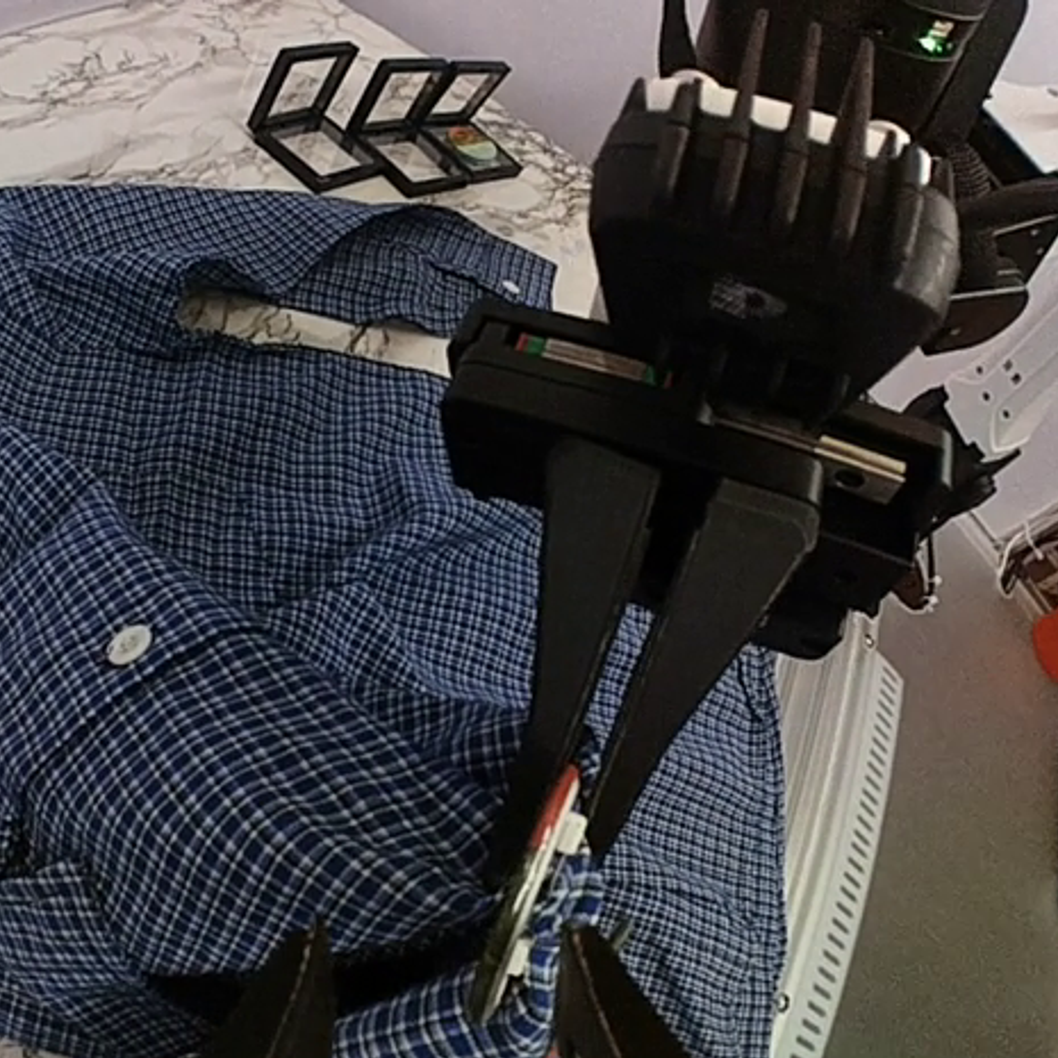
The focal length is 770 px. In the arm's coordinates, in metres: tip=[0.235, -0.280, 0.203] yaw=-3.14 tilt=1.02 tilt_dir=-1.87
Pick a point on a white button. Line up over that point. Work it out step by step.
White button: pixel (128, 645)
Spot straight below the gripper: (345, 961)
Error right in the image ≈ -0.046 m
Error up in the image ≈ 0.070 m
Image right, in the arm's axes = (cos(yaw), sin(yaw)) = (cos(-3.14), sin(-3.14)) = (-1.000, -0.002)
Image up, in the arm's axes = (-sin(yaw), cos(yaw)) = (0.002, -1.000)
Move = error right · image right + error up · image up = -0.046 · (-1.000, -0.002) + 0.070 · (0.002, -1.000) = (0.046, -0.070) m
Goal = tip + move = (0.235, -0.280) + (0.046, -0.070) = (0.281, -0.350) m
Distance to move = √(0.046² + (-0.070)²) = 0.084 m
Lined up before moving (within 0.02 m)? 0.084 ≥ 0.02, so no
